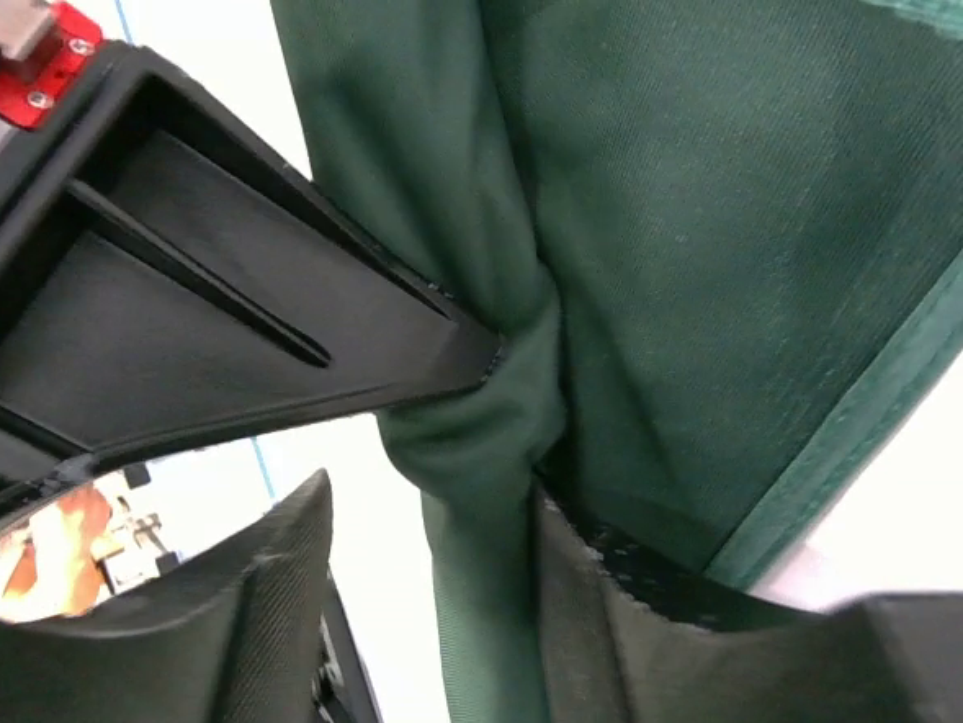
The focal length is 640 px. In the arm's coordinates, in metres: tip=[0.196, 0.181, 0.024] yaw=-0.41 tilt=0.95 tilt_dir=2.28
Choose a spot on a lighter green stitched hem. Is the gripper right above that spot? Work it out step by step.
Lighter green stitched hem: at (924, 344)
Spot straight below the gripper: (500, 448)
Offset right in the image: about 0.078 m
Offset up in the image: about 0.057 m
Image right, in the arm's axes = (cos(yaw), sin(yaw)) = (cos(-0.41), sin(-0.41)) = (0.917, -0.399)
Image up, in the arm's axes = (-sin(yaw), cos(yaw)) = (0.399, 0.917)
Move = offset right * image right + offset up * image up = 0.078 * (0.917, -0.399) + 0.057 * (0.399, 0.917) = (0.094, 0.021) m
New position = tip + move = (0.196, 0.181) + (0.094, 0.021) = (0.290, 0.202) m
Distance to move = sqrt(0.094^2 + 0.021^2) = 0.096 m
Lined up (within 0.02 m)? 0.096 >= 0.02, so no
